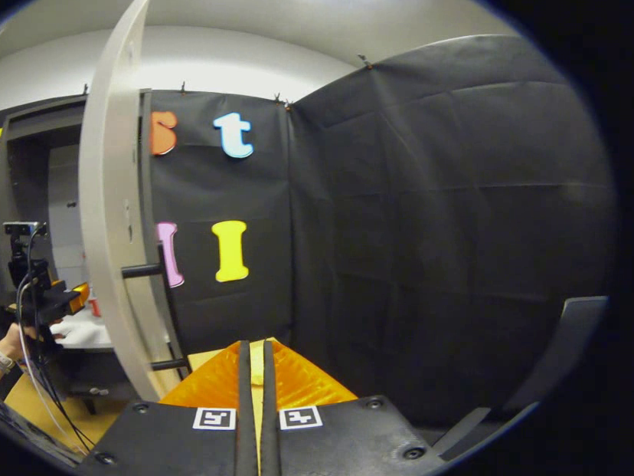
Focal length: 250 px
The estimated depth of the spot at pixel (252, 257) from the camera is 1.042 m.
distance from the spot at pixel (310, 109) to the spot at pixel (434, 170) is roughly 0.669 m
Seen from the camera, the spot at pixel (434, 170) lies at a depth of 0.713 m.
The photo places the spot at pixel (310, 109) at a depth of 1.021 m.
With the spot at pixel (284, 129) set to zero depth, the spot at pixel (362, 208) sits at -0.192 m.
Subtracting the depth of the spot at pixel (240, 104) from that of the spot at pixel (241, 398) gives -0.894 m.
